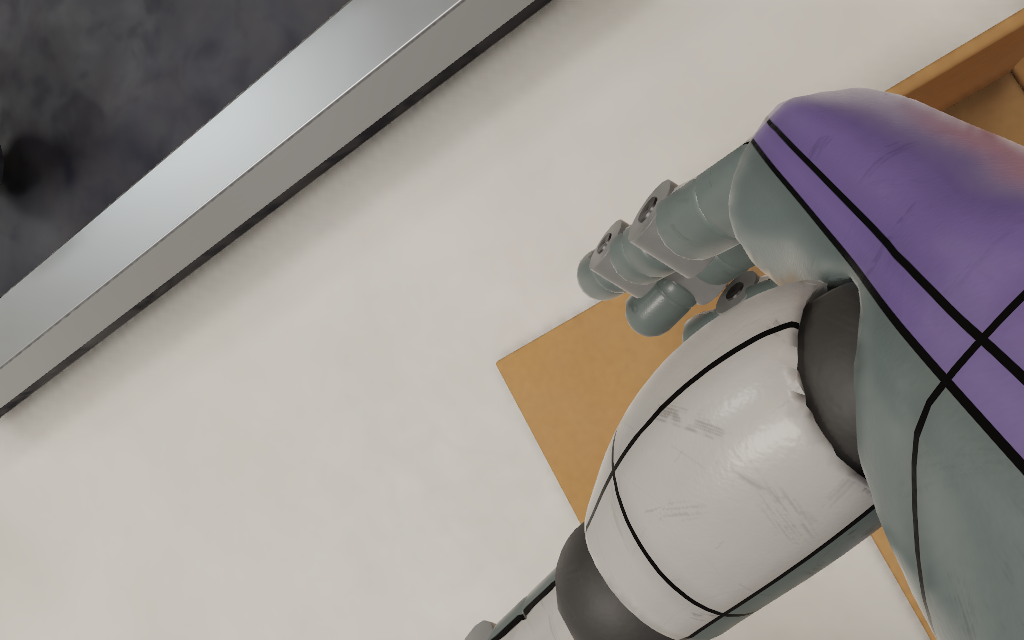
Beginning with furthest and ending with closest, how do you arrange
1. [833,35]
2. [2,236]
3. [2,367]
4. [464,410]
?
[2,236]
[2,367]
[464,410]
[833,35]

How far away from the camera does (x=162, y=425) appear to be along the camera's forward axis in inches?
23.60

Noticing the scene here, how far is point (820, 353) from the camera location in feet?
0.280

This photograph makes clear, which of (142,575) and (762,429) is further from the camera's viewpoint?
(142,575)

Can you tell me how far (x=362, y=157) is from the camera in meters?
0.519

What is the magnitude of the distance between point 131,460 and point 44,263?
16.6cm

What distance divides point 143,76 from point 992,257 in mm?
577

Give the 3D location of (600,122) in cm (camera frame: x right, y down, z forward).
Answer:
(4.9, -11.0, 46.0)

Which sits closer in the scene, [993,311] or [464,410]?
[993,311]

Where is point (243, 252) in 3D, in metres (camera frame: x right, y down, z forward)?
(-0.182, -0.046, 0.560)

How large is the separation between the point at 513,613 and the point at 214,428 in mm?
502

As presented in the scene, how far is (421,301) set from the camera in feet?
1.679

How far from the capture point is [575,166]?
468mm

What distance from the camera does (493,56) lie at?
48.1 centimetres

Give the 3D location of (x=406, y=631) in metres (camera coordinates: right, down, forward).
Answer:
(-0.068, 0.202, 0.536)

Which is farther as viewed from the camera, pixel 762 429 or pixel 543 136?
pixel 543 136

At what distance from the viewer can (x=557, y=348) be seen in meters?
0.475

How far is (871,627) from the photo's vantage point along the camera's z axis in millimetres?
429

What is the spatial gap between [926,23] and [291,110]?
1.060ft

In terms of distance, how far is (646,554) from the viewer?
99 millimetres

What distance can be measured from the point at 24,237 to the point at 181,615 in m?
0.299

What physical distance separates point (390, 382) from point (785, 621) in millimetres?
268

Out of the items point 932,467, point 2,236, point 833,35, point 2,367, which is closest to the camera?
point 932,467
